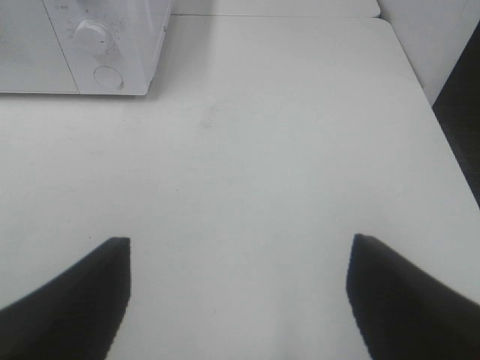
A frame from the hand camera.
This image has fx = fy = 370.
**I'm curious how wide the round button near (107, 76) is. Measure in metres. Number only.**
0.036

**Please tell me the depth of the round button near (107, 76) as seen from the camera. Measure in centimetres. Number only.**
48.9

